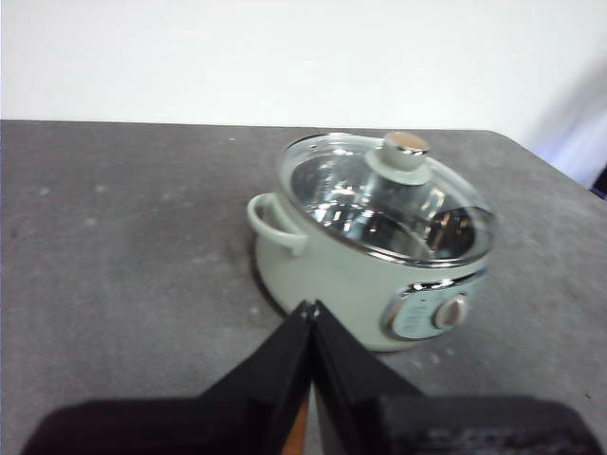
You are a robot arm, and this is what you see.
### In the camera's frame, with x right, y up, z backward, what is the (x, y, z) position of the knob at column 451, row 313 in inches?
5.1, -3.0, -15.4

